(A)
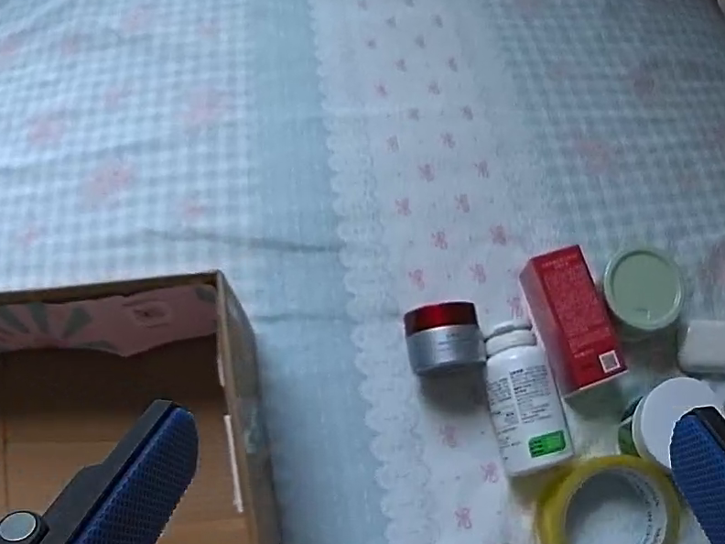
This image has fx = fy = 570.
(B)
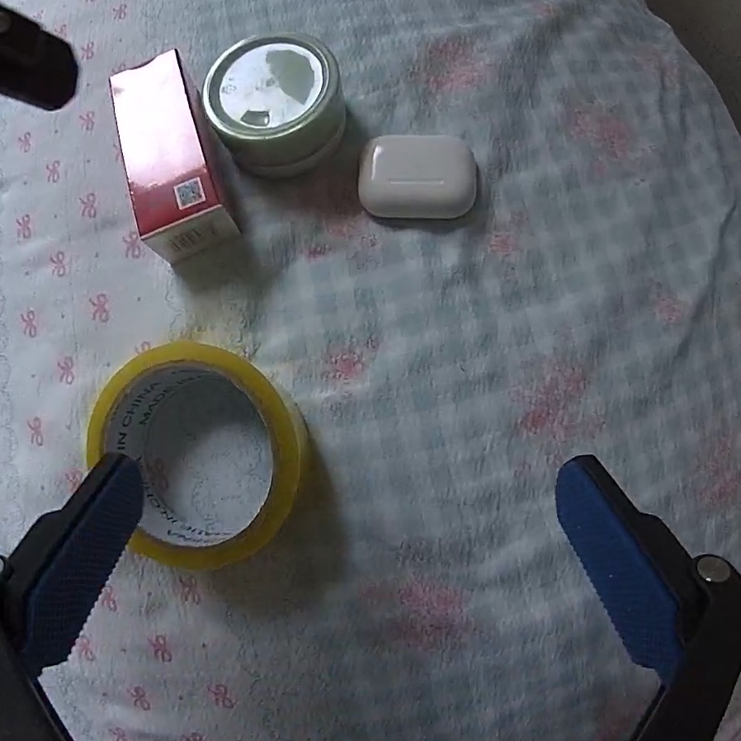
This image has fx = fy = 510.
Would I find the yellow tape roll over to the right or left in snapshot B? Left.
